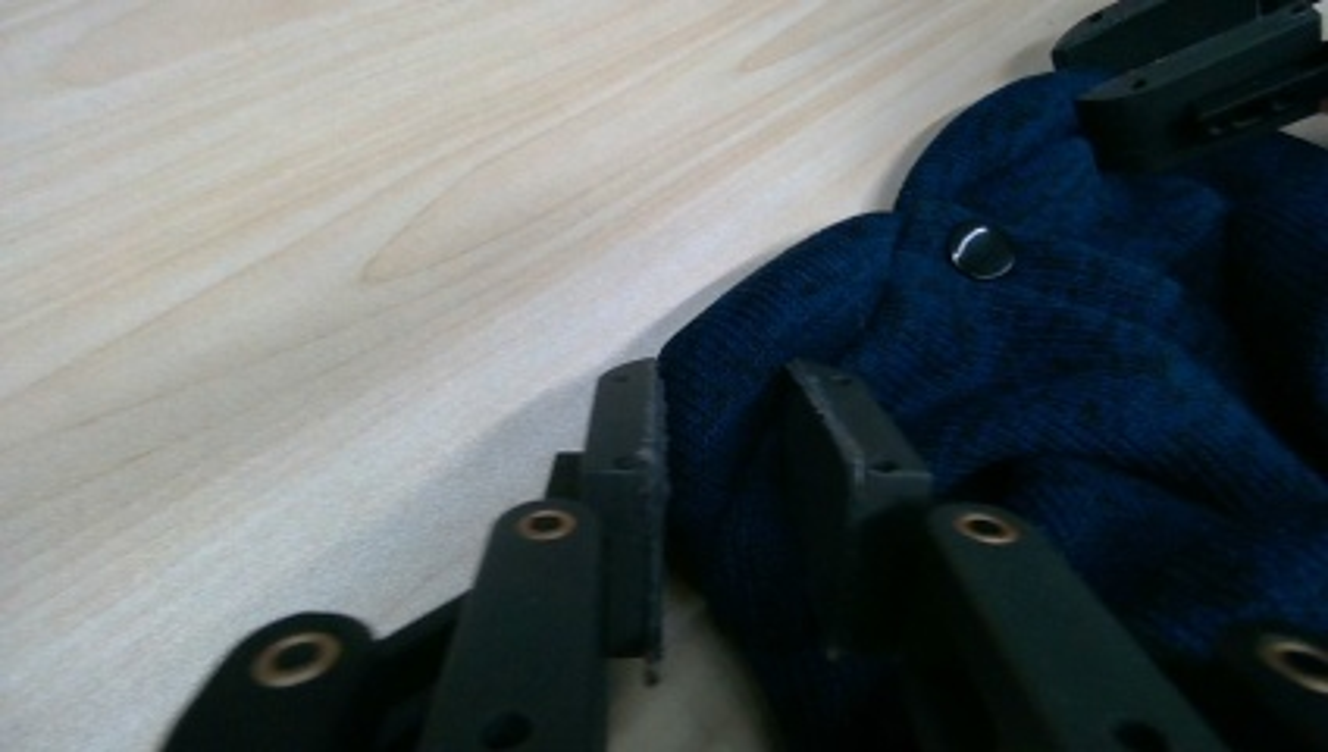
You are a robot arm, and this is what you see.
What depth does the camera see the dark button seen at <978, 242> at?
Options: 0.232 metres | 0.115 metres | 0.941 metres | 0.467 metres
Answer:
0.115 metres
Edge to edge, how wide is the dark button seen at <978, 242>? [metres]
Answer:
0.011 metres.
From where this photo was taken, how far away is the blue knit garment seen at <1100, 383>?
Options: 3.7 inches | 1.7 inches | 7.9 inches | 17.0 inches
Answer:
3.7 inches
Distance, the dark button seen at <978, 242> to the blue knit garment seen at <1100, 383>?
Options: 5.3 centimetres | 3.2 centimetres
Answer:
3.2 centimetres
